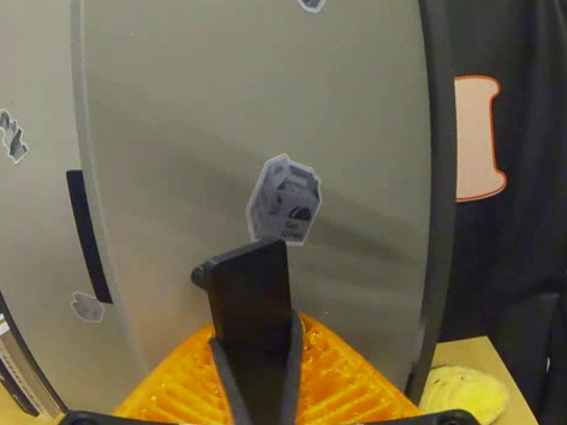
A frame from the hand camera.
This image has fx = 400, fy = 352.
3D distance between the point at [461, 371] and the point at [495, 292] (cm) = 34
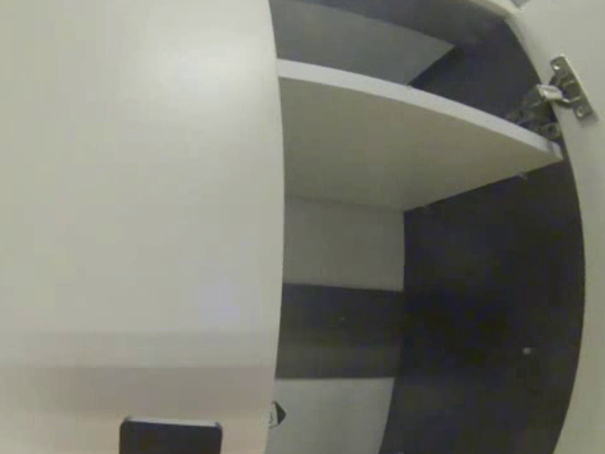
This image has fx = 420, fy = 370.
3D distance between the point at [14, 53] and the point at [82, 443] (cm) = 20
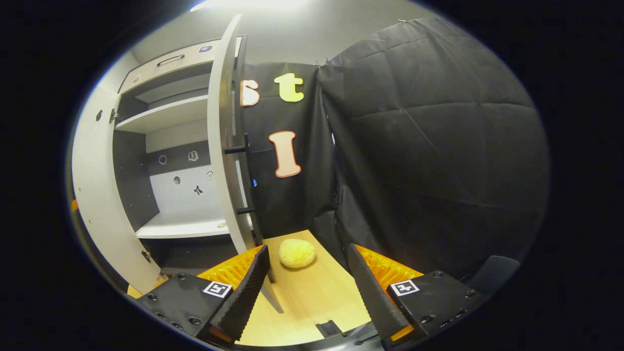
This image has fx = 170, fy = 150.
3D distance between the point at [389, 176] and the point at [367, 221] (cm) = 39
